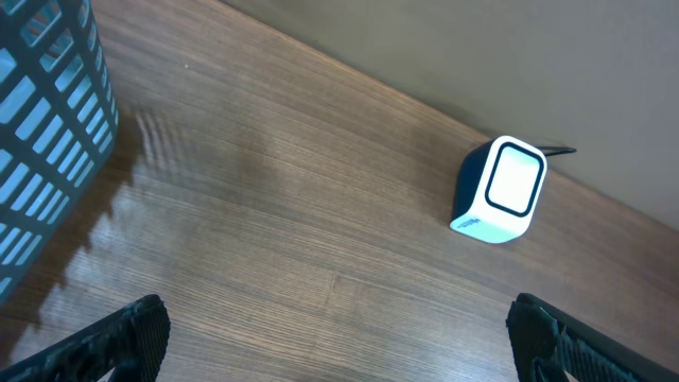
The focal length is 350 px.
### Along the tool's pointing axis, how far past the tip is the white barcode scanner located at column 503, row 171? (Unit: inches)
12.8 in

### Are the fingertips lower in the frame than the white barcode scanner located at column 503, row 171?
yes

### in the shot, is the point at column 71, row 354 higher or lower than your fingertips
lower

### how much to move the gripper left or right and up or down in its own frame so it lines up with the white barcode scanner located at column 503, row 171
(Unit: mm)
202 mm to the right, then 92 mm down

